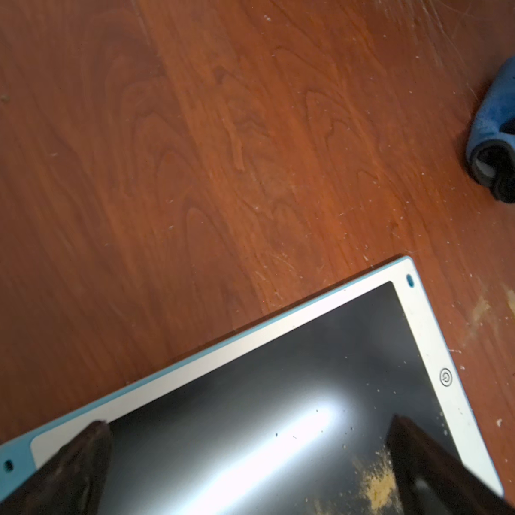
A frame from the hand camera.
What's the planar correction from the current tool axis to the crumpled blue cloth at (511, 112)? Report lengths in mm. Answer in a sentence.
To center the crumpled blue cloth at (511, 112) on the tool axis, the gripper moves 254 mm right and 86 mm up.

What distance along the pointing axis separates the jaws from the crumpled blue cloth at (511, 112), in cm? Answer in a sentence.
The forward distance from the fingertips along the gripper's axis to the crumpled blue cloth at (511, 112) is 25.5 cm.

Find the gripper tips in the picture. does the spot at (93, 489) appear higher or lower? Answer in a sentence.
The spot at (93, 489) is lower in the picture.

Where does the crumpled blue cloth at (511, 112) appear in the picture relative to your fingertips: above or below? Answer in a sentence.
In the picture, the crumpled blue cloth at (511, 112) is above the fingertips.

